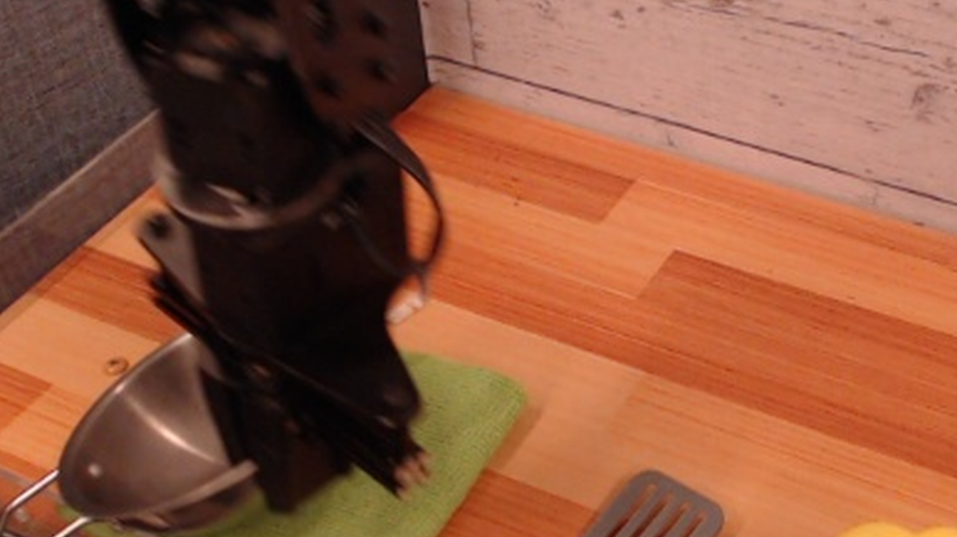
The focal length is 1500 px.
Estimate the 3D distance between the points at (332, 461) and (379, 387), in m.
0.062
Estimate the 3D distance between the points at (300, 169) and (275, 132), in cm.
1.8
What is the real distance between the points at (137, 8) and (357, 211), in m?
0.068
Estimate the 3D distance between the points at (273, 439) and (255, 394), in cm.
1.2
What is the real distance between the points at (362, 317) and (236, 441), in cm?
5.7
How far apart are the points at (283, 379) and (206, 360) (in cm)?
2.3
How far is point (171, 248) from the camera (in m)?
0.388
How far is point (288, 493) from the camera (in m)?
0.397
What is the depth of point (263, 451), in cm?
39.0
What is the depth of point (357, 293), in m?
0.376
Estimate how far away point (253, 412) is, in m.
0.380
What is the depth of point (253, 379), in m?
0.394
